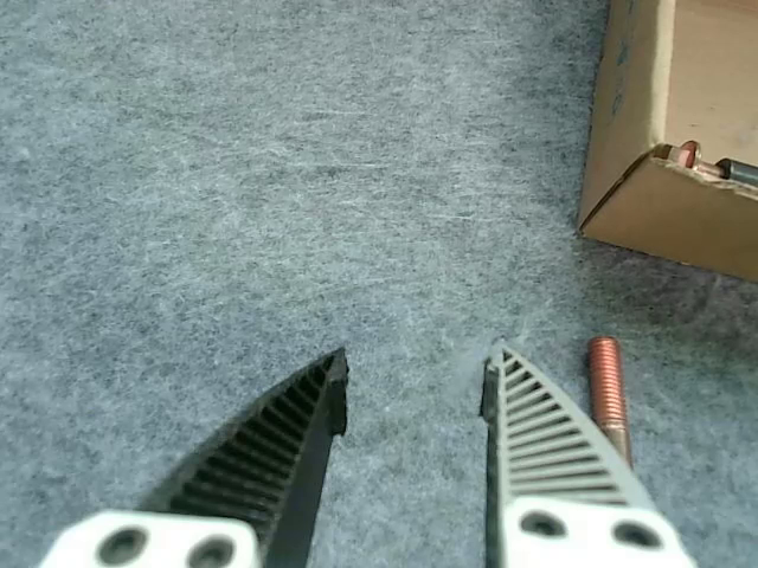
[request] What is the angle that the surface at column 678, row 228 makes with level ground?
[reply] 85 degrees
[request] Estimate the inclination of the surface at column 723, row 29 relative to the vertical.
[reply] 89 degrees
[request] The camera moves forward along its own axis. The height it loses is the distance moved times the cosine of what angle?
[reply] 24 degrees
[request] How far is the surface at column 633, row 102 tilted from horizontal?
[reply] 89 degrees
